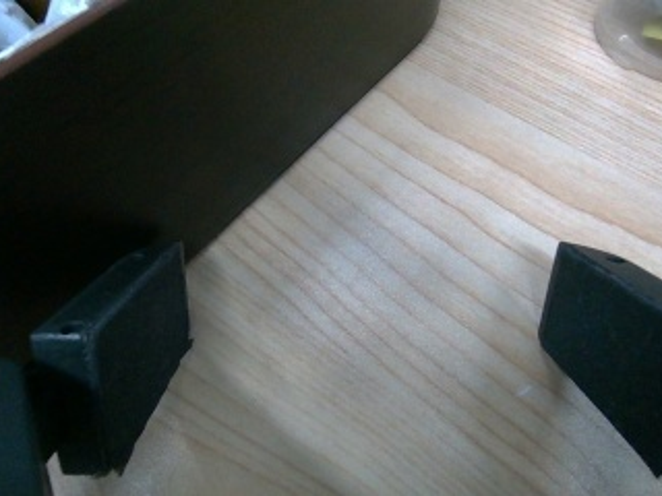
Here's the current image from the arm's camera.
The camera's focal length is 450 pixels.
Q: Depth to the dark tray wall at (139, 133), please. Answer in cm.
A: 7.1
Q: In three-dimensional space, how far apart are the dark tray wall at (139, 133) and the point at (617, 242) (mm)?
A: 111
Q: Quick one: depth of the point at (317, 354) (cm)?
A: 9.9
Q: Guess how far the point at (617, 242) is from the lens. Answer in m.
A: 0.113
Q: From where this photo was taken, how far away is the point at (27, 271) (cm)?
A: 6.9
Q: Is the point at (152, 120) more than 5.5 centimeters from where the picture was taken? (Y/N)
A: Y.
